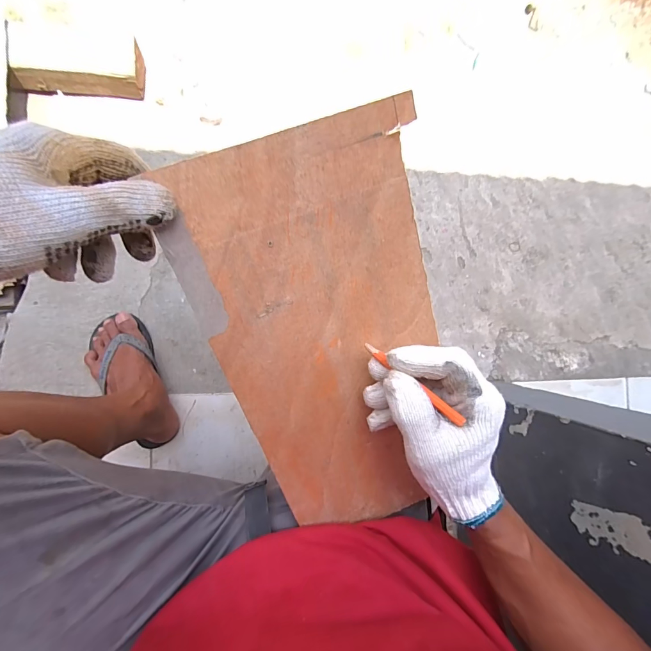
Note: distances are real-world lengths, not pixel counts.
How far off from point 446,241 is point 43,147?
0.839m

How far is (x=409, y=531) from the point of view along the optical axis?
36.5 cm

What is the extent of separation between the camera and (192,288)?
0.261 metres

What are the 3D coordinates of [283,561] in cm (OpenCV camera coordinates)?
(-3.8, 21.7, 33.0)

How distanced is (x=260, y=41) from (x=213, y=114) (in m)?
0.268

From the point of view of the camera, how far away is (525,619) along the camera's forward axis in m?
0.310

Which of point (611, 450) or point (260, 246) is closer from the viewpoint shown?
point (260, 246)

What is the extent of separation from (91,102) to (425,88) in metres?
0.876

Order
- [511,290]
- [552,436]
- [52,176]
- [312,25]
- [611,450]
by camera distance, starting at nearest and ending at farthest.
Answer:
[52,176], [611,450], [552,436], [511,290], [312,25]

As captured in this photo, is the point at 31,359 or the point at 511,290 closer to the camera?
the point at 31,359

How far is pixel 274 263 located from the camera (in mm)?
270

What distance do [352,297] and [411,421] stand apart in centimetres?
10.8

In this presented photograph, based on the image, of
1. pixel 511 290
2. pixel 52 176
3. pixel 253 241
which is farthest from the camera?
pixel 511 290

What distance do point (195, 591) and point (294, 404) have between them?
0.183m

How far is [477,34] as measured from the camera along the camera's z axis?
1.078 meters

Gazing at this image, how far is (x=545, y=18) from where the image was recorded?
1.123m

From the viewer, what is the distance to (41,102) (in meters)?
0.842

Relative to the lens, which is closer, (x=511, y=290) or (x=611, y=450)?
(x=611, y=450)

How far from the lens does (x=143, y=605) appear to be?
30.0cm

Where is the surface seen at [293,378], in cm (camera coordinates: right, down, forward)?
(-2.7, 4.5, 30.6)

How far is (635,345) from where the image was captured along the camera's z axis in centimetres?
85.8

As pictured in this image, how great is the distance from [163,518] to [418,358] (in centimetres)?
28.0

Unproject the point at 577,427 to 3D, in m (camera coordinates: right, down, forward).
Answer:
(0.321, 0.131, 0.457)
